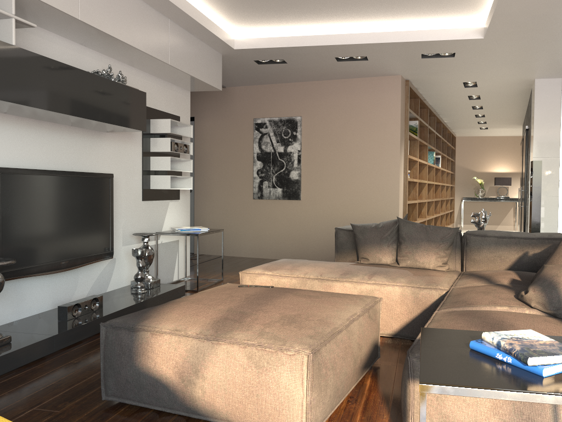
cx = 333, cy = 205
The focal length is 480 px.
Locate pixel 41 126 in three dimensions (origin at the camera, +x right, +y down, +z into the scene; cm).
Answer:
(-204, -56, 338)

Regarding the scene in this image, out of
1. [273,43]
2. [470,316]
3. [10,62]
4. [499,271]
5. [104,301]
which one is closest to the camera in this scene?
[470,316]

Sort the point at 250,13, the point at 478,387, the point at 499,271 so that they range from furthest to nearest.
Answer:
the point at 250,13
the point at 499,271
the point at 478,387

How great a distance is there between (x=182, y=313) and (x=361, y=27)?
377cm

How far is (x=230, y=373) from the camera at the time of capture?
193 cm

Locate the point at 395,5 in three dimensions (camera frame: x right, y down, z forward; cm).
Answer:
(57, -183, 441)

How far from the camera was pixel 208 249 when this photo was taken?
732cm

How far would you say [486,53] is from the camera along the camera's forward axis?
5.21m

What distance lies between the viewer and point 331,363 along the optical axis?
2.01 m

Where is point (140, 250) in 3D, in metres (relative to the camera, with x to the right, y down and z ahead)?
(-1.62, 0.37, 4.04)

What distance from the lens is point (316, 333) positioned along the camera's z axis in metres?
2.03

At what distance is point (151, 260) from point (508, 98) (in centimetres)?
601

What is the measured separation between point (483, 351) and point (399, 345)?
1913mm

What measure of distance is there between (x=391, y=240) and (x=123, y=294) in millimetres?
2249

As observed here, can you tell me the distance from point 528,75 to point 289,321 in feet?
17.5

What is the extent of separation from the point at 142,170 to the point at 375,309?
2.94 m

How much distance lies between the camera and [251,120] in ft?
23.0

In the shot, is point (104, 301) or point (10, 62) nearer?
point (10, 62)

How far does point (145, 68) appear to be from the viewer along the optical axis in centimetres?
447

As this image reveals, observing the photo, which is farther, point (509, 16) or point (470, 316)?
point (509, 16)

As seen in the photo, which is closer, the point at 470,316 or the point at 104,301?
the point at 470,316

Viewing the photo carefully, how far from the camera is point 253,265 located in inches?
251

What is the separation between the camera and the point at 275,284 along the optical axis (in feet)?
11.5
